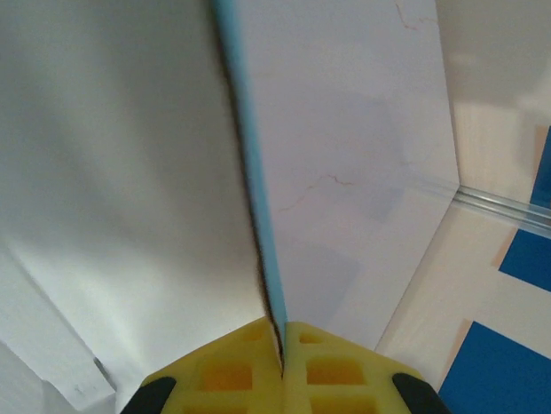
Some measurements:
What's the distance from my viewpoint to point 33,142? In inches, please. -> 6.0
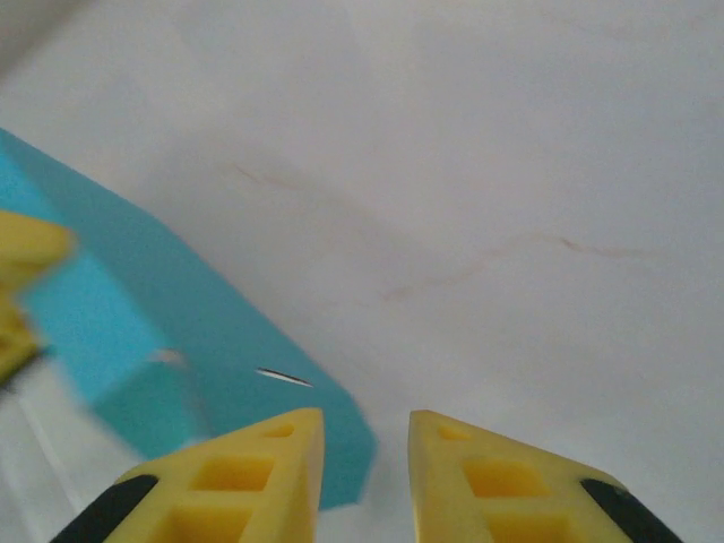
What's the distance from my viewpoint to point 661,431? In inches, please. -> 7.8
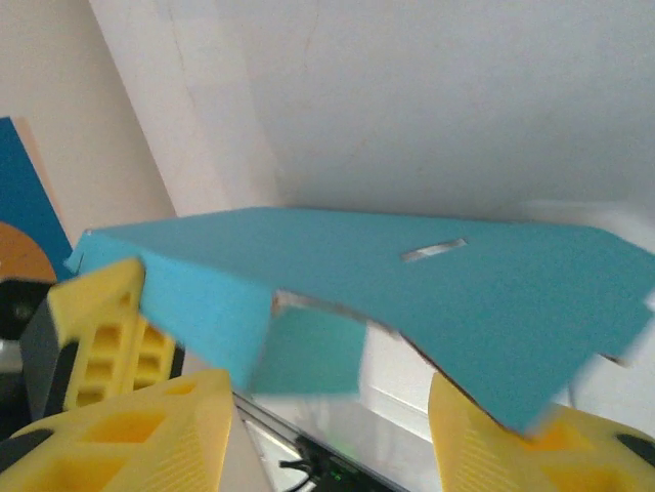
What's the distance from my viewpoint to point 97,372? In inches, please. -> 6.0
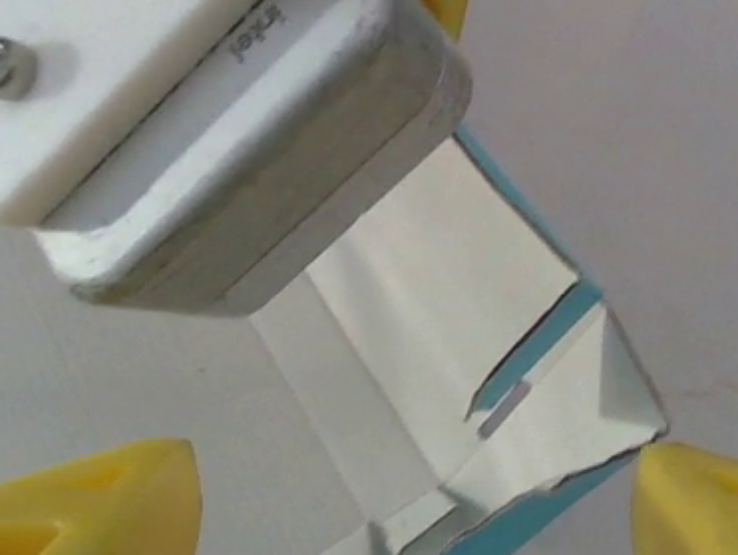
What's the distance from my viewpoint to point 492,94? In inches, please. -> 14.0
